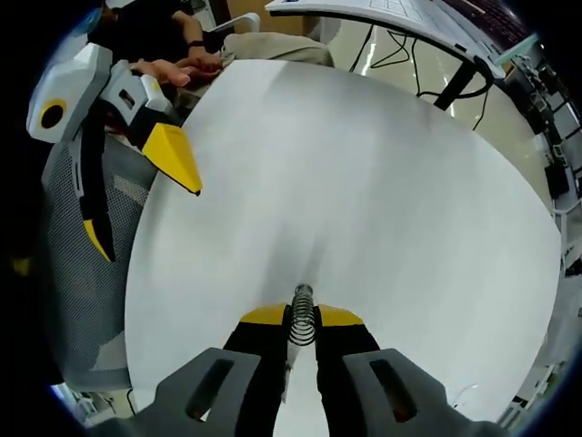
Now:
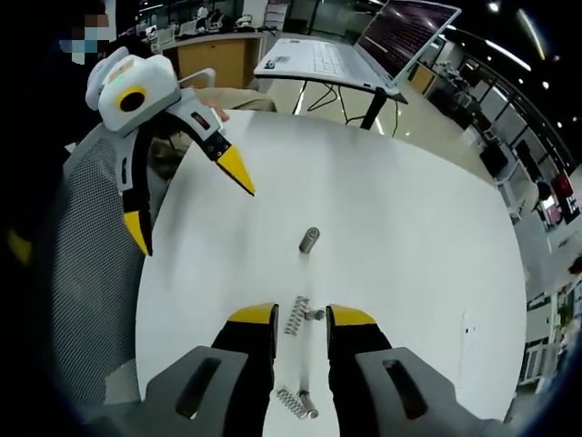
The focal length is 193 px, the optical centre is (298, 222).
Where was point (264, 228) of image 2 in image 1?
[257, 254]
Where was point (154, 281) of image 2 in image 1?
[139, 282]
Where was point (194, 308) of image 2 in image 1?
[171, 322]
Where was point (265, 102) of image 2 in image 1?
[319, 51]
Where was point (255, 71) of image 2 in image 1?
[269, 6]
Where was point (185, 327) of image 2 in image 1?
[164, 336]
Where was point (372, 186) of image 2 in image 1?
[438, 207]
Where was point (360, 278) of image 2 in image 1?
hidden
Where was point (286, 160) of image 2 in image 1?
[317, 142]
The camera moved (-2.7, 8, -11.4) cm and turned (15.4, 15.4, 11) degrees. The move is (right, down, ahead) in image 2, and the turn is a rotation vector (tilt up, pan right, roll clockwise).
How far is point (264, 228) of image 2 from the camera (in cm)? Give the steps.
Same point in image 1: (257, 254)
Lens distortion: small
Without the rotation = (257, 254) rotated by (-15.4, -15.4, -11) degrees = (205, 333)
Disparity in y = 333 - 228 = 105 px
Pixels from centre = 333 - 222 = 111 px
Depth = (focal length × move down - pixels from centre × move ahead) / disparity = (193 × 8 - 111 × (-11.4)) / 105 = (1544 - (-1265.4)) / 105 = 2809.4 / 105 = 26.8 cm
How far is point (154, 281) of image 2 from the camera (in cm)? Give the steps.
Same point in image 1: (139, 282)
Lens distortion: too large to triangulate
Depth ≈ 20.5 cm
